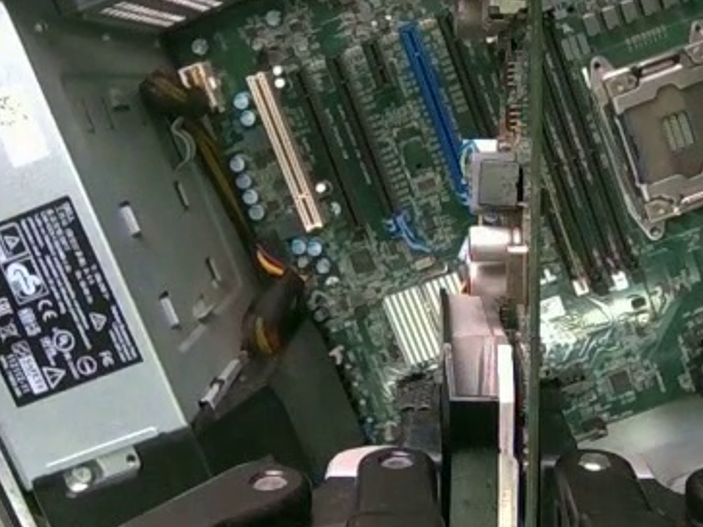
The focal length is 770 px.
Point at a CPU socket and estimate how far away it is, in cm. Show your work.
Location: (672, 115)
Endpoints: (653, 56), (702, 205)
Apparent size = √((702 - 653)² + (205 - 56)²) = 157 px
Actual size ≈ 8.3 cm
Distance = focal length × actual size / apparent size = 770 × 8.3 / 157 = 40.7 cm
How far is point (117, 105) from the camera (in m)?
0.316
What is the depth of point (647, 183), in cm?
40.5
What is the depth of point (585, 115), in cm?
40.2
